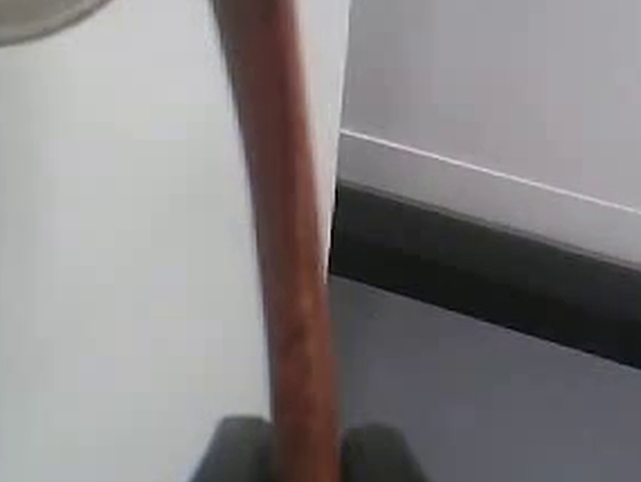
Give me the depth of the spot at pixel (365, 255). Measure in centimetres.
about 96.0 cm
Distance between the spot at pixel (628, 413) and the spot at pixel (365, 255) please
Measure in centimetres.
about 25.2 cm
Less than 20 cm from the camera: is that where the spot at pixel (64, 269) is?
no
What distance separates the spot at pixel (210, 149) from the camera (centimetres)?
about 41.5 cm
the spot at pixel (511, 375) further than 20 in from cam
yes
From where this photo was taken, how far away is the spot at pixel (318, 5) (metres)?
about 0.487 m
